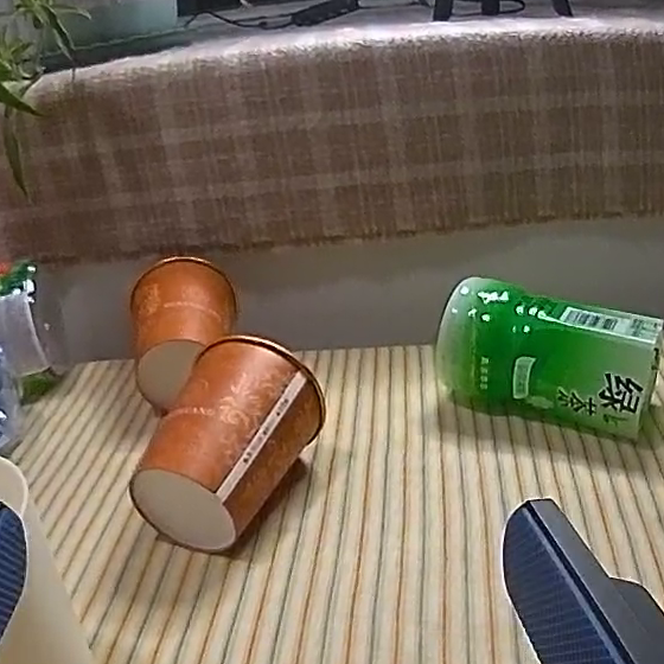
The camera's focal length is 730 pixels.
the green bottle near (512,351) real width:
6 centimetres.
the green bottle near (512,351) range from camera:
36 centimetres.
